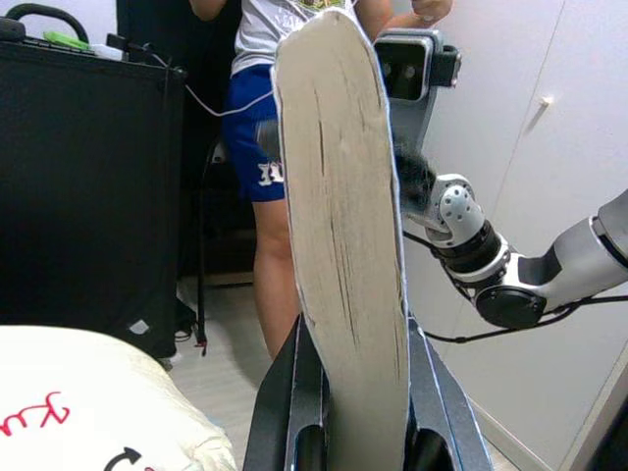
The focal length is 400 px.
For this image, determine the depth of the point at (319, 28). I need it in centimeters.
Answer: 6.1 cm
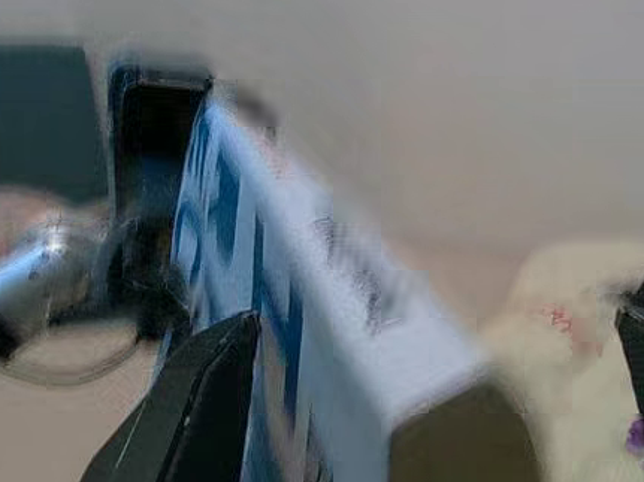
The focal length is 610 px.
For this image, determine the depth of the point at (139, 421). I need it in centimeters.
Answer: 8.1 cm
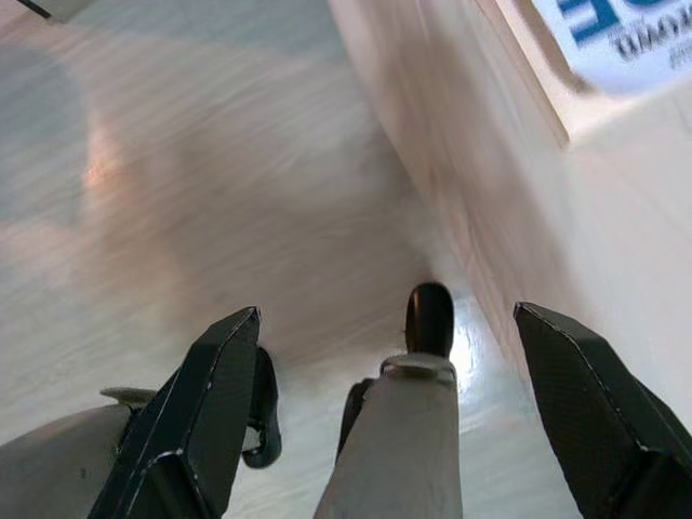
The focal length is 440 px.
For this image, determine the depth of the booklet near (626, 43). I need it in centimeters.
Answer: 18.2 cm
